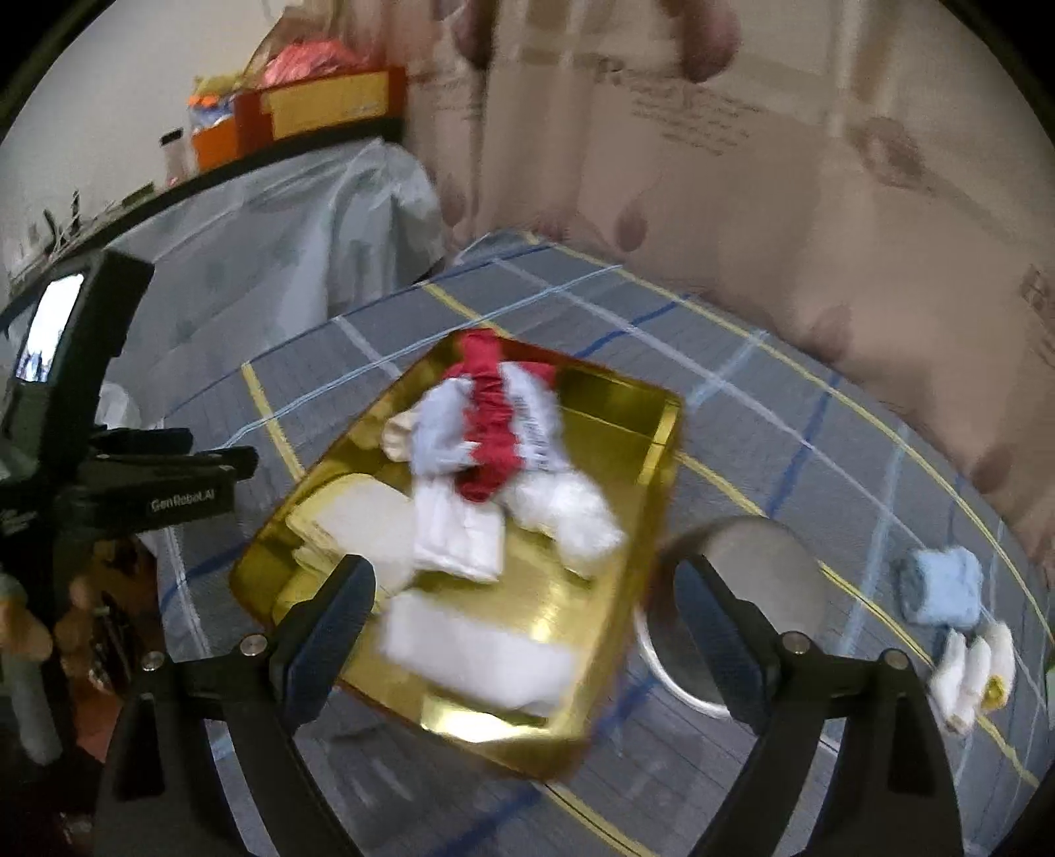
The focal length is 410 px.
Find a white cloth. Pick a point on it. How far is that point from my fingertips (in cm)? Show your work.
Where the fingertips would meet: pixel (529, 559), depth ≈ 12.9 cm
White cloth: pixel (459, 536), depth ≈ 20.0 cm
Ahead = object depth - fingertip depth = 20.0 - 12.9 = 7.1 cm
Right of the fingertips ≈ -3.5 cm
Down from the fingertips ≈ 0.9 cm
Distance = √(ahead² + right² + down²) = √(7.1² + (-3.5)² + 0.9²) = 8.0 cm
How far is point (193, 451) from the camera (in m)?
0.25
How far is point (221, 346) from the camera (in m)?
0.61
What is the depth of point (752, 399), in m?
0.33
